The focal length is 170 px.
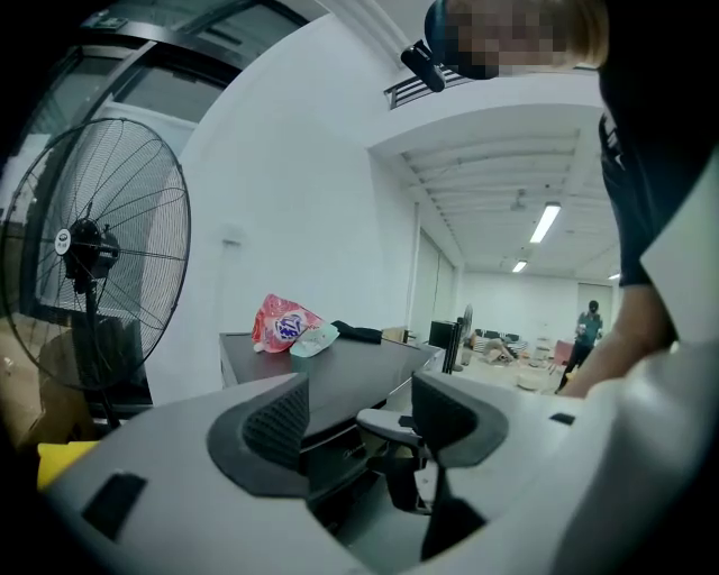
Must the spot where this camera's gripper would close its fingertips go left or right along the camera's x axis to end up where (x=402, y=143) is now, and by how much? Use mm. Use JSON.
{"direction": "right", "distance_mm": 366}

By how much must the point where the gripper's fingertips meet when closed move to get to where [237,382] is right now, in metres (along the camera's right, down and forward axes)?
(-0.188, 0.084, 0.086)

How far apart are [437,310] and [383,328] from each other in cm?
257.4

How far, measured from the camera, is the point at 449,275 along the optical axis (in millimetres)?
4467

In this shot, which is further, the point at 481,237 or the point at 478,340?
the point at 478,340

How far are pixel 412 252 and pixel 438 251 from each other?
5.891 feet

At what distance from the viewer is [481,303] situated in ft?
14.38

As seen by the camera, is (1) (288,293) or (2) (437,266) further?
(2) (437,266)

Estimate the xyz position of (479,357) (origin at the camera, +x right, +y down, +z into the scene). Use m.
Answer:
(3.089, 1.831, 3.745)

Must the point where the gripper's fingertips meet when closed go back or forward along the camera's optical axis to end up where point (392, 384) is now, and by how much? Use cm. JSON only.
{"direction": "forward", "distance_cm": 23.0}

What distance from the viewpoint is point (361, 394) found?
288mm

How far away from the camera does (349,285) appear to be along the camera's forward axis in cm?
134.0

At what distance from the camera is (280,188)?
831 mm

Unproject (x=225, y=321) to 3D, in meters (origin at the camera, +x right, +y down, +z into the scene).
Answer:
(-0.662, 0.164, 0.687)

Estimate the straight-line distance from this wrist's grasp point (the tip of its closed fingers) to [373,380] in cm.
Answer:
28.8

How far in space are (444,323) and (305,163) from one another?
2644 mm

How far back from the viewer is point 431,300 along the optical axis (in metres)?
3.48

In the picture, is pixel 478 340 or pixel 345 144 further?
pixel 478 340

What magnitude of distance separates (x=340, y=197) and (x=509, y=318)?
17.738 feet

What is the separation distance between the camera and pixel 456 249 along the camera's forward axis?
154.04 inches

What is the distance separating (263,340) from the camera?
16.43 inches

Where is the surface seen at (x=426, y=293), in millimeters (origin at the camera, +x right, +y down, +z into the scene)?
(1253, 107, 3148)

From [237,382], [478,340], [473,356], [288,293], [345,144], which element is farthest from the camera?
[478,340]

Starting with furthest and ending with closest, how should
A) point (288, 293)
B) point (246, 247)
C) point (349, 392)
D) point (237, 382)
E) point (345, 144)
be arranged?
1. point (345, 144)
2. point (288, 293)
3. point (246, 247)
4. point (349, 392)
5. point (237, 382)

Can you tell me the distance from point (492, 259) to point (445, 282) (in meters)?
1.57

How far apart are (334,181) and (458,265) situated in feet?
15.12

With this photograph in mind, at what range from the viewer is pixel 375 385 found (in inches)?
12.99
